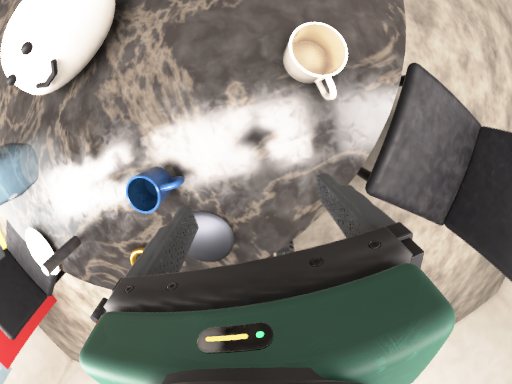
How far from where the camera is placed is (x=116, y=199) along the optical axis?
427 millimetres

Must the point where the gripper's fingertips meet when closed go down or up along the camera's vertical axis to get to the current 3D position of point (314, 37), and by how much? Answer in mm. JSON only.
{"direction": "up", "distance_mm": 270}

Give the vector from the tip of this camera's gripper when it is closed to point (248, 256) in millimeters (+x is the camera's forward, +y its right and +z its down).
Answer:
(291, -16, 135)

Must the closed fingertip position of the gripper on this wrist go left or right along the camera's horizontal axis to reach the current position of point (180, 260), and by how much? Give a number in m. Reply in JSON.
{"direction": "left", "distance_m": 0.051}

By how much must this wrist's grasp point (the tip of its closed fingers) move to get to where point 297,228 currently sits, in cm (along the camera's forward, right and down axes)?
(26.8, 8.8, 6.8)

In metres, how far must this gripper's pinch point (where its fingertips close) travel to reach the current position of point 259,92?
0.254

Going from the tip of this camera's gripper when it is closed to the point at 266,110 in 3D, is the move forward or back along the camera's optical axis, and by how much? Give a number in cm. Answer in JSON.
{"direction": "forward", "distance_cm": 18.6}

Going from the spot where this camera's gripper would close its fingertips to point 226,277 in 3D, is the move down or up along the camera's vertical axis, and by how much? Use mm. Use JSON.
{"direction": "down", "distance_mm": 19}

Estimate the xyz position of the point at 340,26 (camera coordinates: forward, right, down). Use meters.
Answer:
(0.311, 0.160, -0.314)

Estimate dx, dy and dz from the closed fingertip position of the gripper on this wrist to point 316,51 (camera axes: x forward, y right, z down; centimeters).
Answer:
(14.2, 10.9, -26.1)

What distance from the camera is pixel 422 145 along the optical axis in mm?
605

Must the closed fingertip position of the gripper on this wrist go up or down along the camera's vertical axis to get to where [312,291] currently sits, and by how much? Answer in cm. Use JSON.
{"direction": "down", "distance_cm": 1.9}

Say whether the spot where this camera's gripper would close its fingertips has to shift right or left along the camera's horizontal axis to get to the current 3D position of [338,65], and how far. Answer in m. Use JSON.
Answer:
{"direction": "right", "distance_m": 0.128}

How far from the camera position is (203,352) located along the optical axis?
4.1cm

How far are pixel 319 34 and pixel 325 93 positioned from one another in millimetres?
103

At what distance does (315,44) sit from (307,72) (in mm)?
114

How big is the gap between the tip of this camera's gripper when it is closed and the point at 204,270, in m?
0.114

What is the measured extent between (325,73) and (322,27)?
0.092m

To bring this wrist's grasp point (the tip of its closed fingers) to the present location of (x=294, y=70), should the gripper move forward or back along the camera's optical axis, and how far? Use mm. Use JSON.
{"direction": "forward", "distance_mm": 114}

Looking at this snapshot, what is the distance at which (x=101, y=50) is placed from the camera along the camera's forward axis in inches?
12.28
